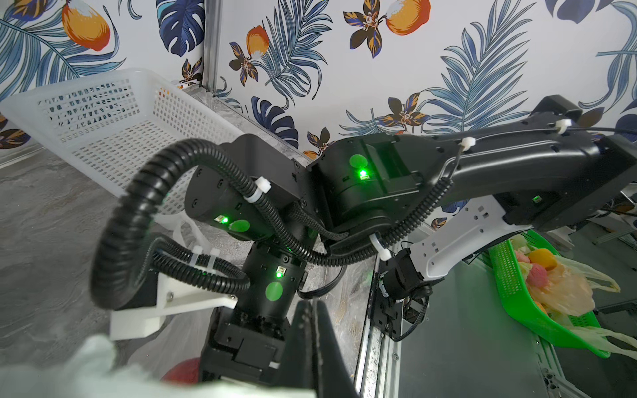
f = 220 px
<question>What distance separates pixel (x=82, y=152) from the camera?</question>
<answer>In this image, the depth of pixel (x=82, y=152) is roughly 0.454m.</answer>
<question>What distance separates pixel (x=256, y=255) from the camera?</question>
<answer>In this image, the depth of pixel (x=256, y=255) is roughly 0.194m.</answer>
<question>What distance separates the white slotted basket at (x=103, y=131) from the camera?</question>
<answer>In this image, the depth of the white slotted basket at (x=103, y=131) is roughly 0.488m.</answer>
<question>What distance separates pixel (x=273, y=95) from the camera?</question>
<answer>In this image, the depth of pixel (x=273, y=95) is roughly 0.736m.</answer>
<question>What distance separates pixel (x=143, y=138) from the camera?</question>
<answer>In this image, the depth of pixel (x=143, y=138) is roughly 0.530m.</answer>
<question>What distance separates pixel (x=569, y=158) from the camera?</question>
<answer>In this image, the depth of pixel (x=569, y=158) is roughly 0.186m.</answer>
